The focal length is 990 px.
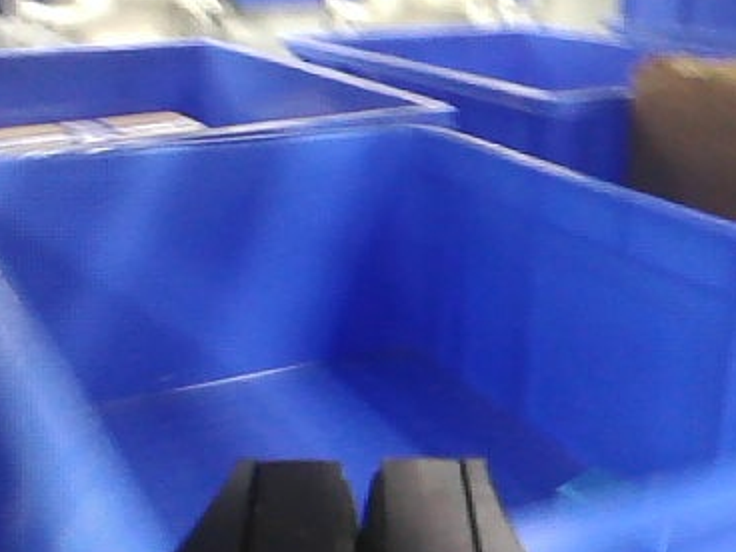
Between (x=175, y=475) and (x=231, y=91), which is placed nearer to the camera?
(x=175, y=475)

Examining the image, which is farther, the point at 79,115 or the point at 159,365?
the point at 79,115

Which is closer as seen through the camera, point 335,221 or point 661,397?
point 661,397

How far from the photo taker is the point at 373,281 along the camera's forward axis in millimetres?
662

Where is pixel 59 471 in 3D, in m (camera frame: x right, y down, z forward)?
(-0.086, 0.054, 0.274)

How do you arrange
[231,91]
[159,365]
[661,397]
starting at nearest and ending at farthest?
[661,397] < [159,365] < [231,91]

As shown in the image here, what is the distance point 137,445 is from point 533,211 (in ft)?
0.845

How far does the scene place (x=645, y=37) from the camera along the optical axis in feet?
3.839

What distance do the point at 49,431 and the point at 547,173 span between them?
0.330 metres

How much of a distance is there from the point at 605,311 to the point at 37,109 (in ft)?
2.172

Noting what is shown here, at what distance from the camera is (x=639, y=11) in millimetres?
1180

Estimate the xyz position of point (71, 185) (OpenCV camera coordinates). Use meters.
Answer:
(-0.167, -0.051, 0.549)

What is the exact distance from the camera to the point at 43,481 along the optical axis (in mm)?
293

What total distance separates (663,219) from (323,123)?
0.244 metres

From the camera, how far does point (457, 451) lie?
55.8 cm

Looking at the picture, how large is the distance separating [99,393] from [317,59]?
21.02 inches

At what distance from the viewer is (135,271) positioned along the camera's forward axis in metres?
0.581

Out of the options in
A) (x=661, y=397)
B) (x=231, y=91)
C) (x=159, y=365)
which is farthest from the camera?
(x=231, y=91)

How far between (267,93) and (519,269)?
0.407 metres

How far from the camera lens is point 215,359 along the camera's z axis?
623 millimetres

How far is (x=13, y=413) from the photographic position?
1.061 ft

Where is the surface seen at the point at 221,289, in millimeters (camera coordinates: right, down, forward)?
(-91, 8, 611)

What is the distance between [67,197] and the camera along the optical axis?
0.550 m
